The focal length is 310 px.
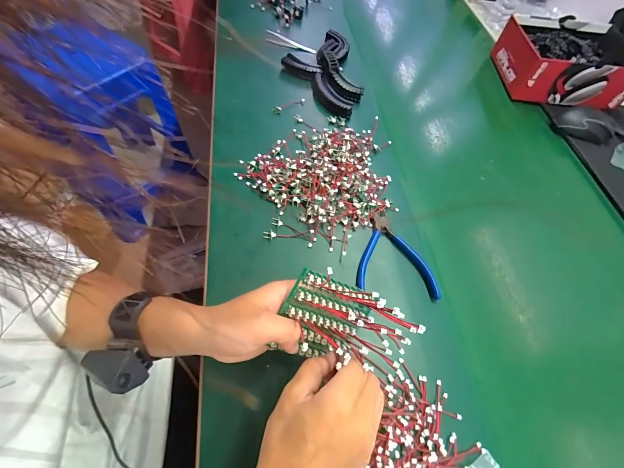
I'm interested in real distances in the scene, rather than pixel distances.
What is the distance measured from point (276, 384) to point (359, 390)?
0.125 m

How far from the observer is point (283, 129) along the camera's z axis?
0.544m

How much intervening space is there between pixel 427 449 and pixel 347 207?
0.960 ft

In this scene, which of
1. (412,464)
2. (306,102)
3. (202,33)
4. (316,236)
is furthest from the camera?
(202,33)

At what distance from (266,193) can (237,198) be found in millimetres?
42

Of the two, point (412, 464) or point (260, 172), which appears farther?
point (260, 172)

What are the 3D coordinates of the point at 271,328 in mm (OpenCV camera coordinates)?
(-33, 78, 254)

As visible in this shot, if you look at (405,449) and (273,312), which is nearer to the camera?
(273,312)

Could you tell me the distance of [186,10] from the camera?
137.1 centimetres

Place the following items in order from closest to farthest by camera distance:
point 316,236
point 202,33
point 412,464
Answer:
point 412,464 → point 316,236 → point 202,33

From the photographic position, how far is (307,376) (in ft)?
0.853

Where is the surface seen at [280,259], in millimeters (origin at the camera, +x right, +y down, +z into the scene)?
(-41, 33, 403)

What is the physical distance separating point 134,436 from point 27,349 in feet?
0.599

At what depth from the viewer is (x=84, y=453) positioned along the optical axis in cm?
34.8

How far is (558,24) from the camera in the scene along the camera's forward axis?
737 millimetres

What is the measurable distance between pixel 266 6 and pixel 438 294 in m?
0.727

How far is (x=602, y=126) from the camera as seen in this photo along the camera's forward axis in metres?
0.632

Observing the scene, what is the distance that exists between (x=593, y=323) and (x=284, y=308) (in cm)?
61.3

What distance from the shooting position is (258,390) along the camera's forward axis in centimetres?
33.0

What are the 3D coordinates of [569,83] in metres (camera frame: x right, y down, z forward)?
(0.541, -0.317, 0.651)

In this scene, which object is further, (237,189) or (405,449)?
(237,189)

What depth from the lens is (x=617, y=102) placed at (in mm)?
680

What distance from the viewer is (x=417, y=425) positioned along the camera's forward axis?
12.47 inches
